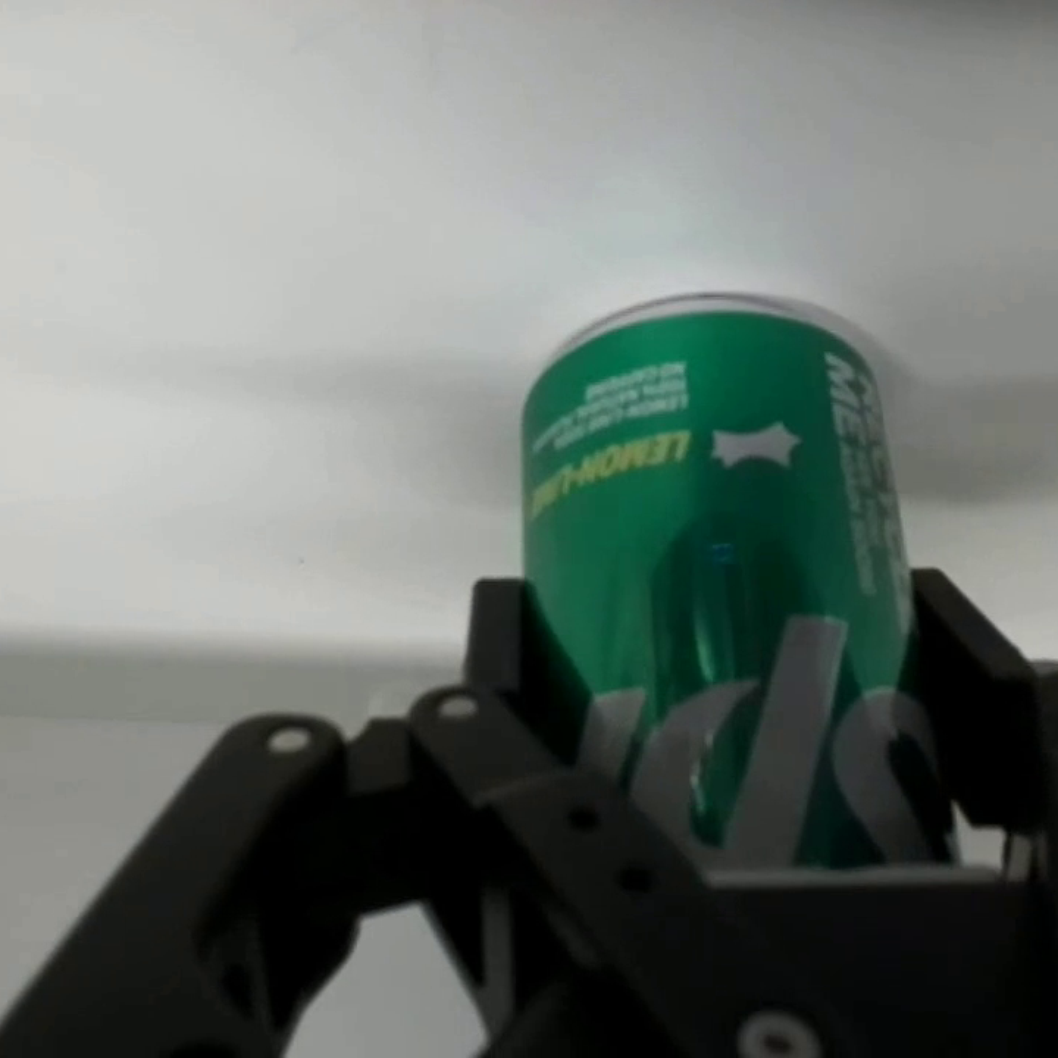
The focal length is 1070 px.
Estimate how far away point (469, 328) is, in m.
0.167
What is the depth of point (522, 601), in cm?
15.6
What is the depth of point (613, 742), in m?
0.132
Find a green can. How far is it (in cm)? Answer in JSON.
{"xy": [719, 582], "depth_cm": 13.5}
